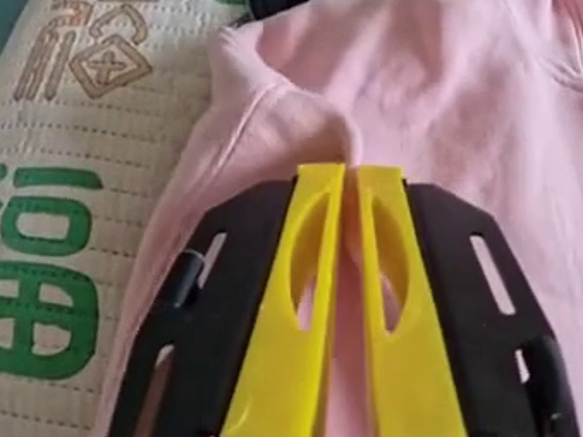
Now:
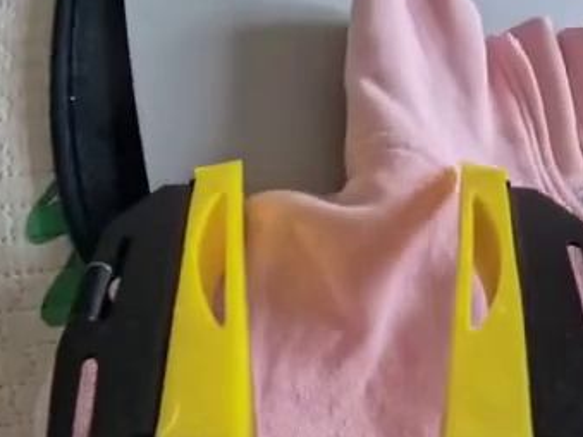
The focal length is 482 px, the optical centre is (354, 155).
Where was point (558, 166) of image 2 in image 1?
out of view
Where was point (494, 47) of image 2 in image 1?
out of view
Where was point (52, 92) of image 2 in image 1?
out of view
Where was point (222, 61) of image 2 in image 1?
out of view
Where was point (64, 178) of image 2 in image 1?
out of view
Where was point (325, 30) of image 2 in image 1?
out of view
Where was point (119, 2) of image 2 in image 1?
out of view
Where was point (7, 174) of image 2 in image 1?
out of view
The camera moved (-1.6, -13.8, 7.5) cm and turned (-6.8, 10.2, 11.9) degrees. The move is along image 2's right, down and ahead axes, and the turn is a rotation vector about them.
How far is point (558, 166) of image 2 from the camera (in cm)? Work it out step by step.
Match in image 1: out of view, so can't triangulate
Estimated depth ≈ 26.9 cm
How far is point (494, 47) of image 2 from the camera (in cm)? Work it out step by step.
Match in image 1: out of view, so can't triangulate
Estimated depth ≈ 28.7 cm
